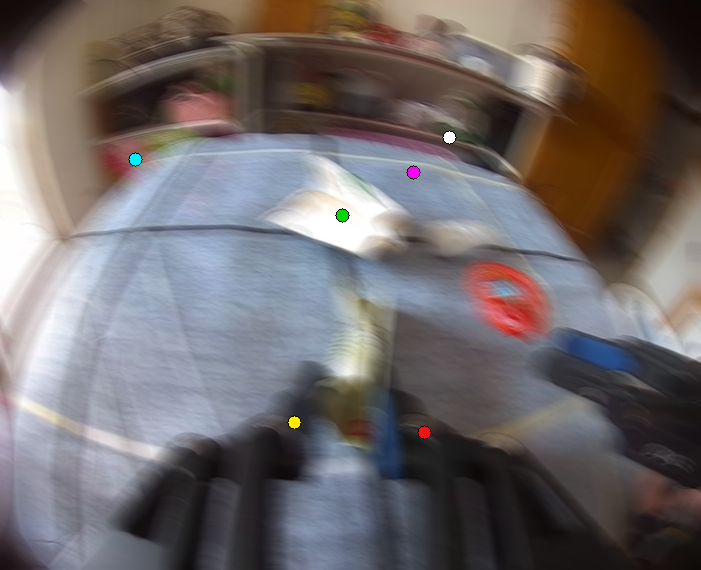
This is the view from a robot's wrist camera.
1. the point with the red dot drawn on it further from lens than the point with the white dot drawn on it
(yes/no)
no
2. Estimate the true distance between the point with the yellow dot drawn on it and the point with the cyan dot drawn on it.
1.263m
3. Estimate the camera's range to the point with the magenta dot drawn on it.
0.288m
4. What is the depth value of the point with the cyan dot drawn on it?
0.747m
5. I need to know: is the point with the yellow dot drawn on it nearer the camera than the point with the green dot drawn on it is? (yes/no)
yes
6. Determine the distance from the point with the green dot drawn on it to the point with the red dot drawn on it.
0.147m
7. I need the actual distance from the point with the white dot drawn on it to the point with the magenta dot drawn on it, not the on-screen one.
0.955m
